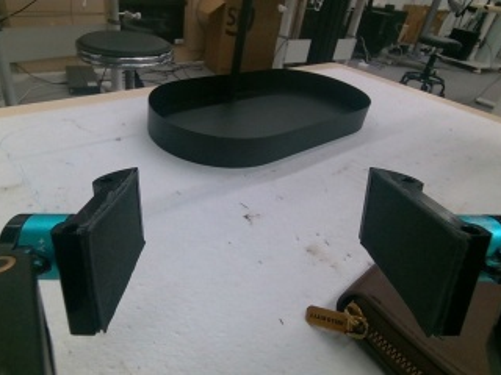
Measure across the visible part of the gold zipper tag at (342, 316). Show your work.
True span ~ 3.0 cm
Edge pixels: (310, 306), (366, 324)
Span in pixels = sqrt((366 - 310)**2 + (324 - 306)**2) = 59 px
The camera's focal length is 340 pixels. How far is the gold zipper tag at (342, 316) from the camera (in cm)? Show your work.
Distance = focal length * true span / span in pixels = 340 * 3.0 / 59 = 17.3 cm
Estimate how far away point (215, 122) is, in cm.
38.2
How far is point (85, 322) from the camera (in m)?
0.077
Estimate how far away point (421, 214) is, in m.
0.079
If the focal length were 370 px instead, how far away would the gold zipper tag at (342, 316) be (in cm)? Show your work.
Distance = focal length * true span / span in pixels = 370 * 3.0 / 59 = 18.8 cm
